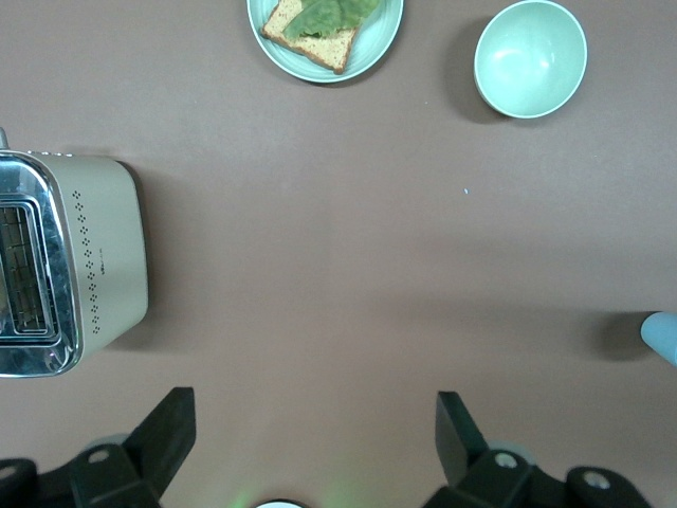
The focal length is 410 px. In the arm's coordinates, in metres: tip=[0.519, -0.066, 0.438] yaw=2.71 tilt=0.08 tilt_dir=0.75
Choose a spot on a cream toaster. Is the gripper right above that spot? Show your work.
Cream toaster: at (69, 264)
Going straight down, the gripper lands at: (343, 252)
Gap right in the picture ~ -0.292 m
Gap up in the picture ~ 0.019 m, ignoring height (the point only appears below the landing spot because of the viewpoint)
Picture right, in the arm's axes = (cos(yaw), sin(yaw)) = (cos(2.71), sin(2.71)) = (-0.908, 0.418)
Picture up, in the arm's axes = (-sin(yaw), cos(yaw)) = (-0.418, -0.908)
Move = gap right * picture right + gap up * picture up = -0.292 * (-0.908, 0.418) + 0.019 * (-0.418, -0.908) = (0.257, -0.139) m
New position = tip + move = (0.519, -0.066) + (0.257, -0.139) = (0.776, -0.205) m
Distance to move = sqrt(0.257**2 + (-0.139)**2) = 0.292 m
Lined up (within 0.02 m)? 0.292 >= 0.02, so no
